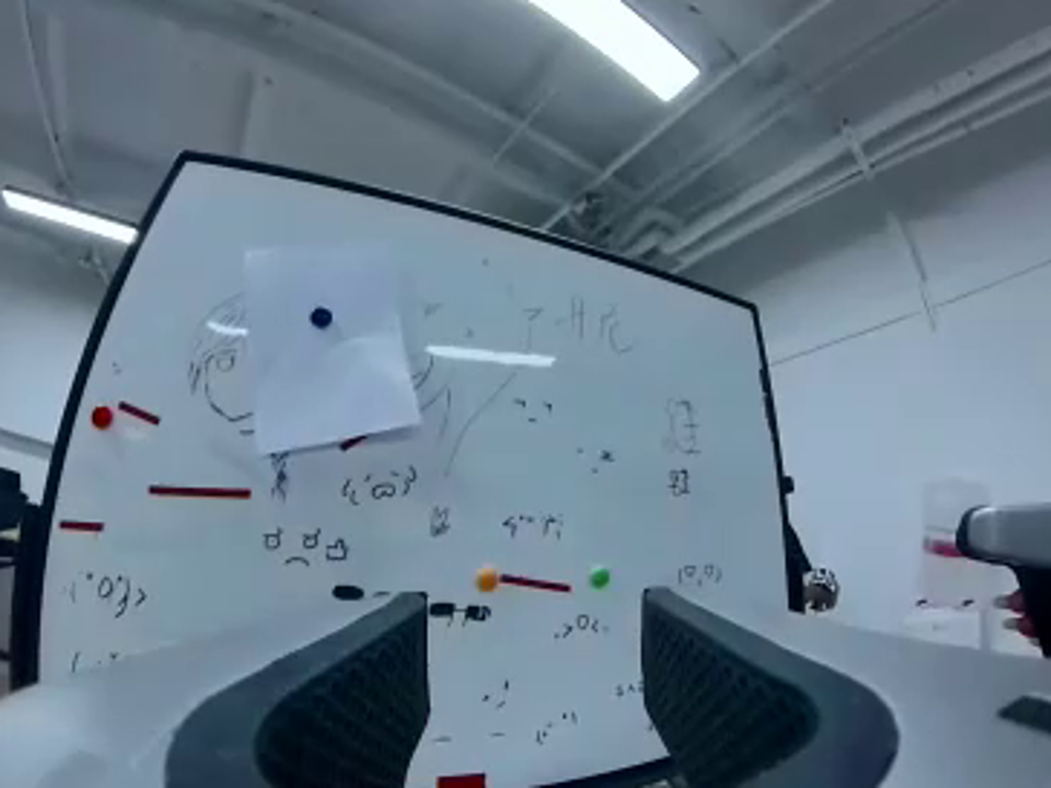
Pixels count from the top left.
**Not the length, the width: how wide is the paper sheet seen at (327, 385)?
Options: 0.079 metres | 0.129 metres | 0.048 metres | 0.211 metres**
0.211 metres

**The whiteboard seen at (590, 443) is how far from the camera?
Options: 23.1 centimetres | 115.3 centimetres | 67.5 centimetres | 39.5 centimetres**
67.5 centimetres

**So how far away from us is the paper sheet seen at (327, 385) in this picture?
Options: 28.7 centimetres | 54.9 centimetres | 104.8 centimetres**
54.9 centimetres

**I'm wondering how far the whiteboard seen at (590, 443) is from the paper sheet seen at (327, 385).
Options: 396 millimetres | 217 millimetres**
396 millimetres

